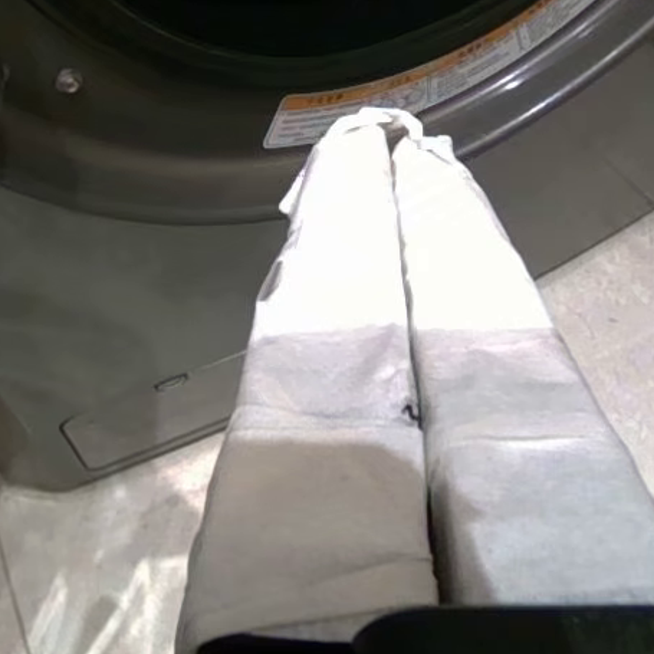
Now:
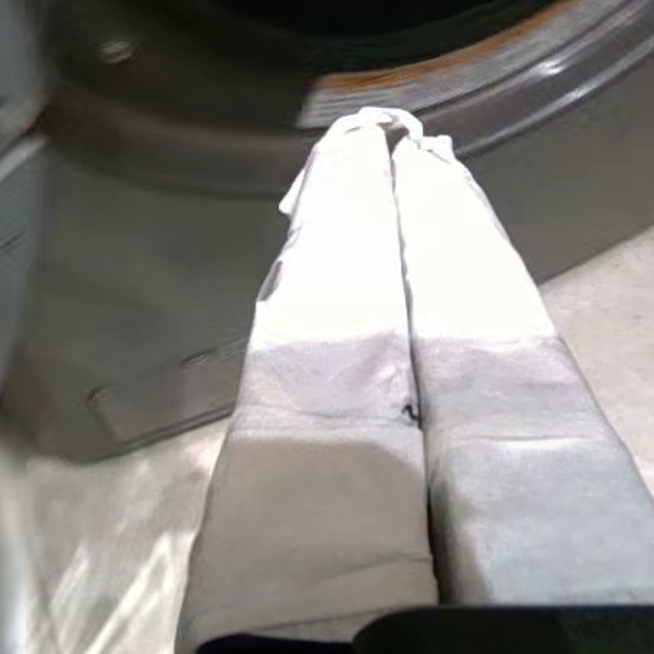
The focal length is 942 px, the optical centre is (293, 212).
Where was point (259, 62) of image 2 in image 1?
[217, 85]
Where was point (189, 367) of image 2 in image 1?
[162, 391]
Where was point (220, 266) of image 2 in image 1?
[188, 291]
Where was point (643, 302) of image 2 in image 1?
[618, 305]
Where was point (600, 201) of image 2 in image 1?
[571, 207]
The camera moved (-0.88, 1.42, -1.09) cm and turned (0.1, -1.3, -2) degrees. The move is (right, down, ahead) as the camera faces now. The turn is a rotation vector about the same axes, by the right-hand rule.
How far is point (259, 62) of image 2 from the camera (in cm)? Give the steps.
In image 1: (217, 85)
Lens distortion: small
Without the rotation = (217, 85) rotated by (-0.1, 1.3, 2) degrees = (243, 85)
Shift in y = 85 - 62 = 23 px
Pixels from centre = 85 - 212 = -127 px
Depth = (focal length × move down - pixels from centre × move ahead) / shift = (942 × 1.42 - (-127) × (-1.09)) / 23 = (1337.64 - 138.43) / 23 = 1199.21 / 23 = 52.1 cm
